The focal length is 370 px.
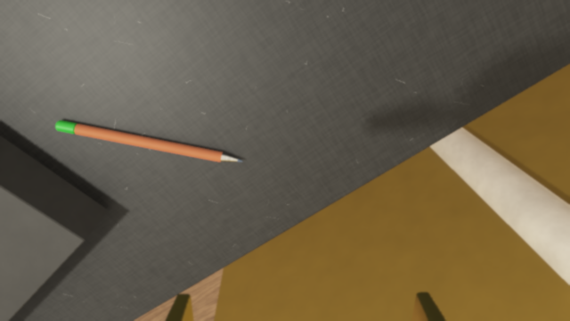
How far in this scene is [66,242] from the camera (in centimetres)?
26.7

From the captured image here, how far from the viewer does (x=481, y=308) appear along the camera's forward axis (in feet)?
1.770

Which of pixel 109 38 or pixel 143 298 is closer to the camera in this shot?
pixel 109 38

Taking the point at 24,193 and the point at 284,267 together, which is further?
the point at 284,267

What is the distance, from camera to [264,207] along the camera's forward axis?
0.309m

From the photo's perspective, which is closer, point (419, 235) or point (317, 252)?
point (419, 235)

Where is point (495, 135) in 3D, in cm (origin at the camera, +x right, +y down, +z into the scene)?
(47.2, -5.7, 81.9)

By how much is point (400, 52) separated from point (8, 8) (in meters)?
0.265

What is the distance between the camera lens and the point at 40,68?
0.840ft

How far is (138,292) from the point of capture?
344mm

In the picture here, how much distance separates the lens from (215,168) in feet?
0.960

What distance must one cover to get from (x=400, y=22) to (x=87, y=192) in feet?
0.894

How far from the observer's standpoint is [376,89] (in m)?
0.269

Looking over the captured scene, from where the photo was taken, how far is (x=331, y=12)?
246mm

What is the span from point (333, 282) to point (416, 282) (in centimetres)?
18.2

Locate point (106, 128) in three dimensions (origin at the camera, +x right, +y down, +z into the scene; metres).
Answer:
(-0.135, -0.024, 0.276)

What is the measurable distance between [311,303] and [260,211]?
51.6cm
